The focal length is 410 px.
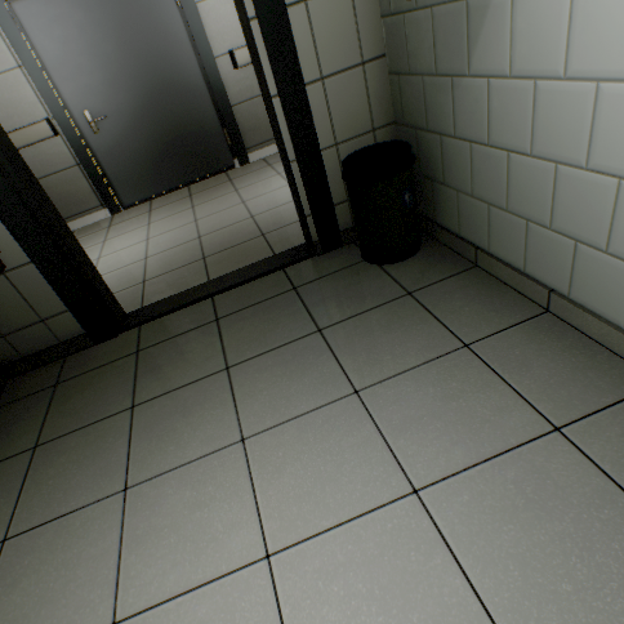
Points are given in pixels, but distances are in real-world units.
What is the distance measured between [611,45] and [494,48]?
0.49 metres

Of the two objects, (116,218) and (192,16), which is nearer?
(192,16)

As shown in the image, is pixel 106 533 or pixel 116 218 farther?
pixel 116 218

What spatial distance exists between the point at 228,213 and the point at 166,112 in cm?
184

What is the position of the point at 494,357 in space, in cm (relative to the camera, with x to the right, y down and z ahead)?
(72, 19, 163)

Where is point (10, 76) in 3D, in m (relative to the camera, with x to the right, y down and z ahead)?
(-3.09, -2.38, 4.41)

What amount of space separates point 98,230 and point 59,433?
352cm

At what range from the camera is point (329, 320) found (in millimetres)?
2143

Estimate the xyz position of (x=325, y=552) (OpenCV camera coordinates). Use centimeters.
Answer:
(4, 72, 117)

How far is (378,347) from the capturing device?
1868mm

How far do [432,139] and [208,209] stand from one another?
270cm

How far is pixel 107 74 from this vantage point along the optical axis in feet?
15.2

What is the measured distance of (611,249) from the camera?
1.39 meters

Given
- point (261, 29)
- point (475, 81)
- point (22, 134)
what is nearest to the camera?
point (475, 81)

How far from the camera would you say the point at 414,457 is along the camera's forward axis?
136 centimetres

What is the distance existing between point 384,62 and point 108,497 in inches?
99.4

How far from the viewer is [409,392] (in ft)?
5.25

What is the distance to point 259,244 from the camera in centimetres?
321

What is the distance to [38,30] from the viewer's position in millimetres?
4311

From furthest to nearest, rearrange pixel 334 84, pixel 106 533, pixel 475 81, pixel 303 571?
pixel 334 84
pixel 475 81
pixel 106 533
pixel 303 571

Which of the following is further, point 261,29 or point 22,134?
point 22,134

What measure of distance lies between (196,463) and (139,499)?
243 millimetres

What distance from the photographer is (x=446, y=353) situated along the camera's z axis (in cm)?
172
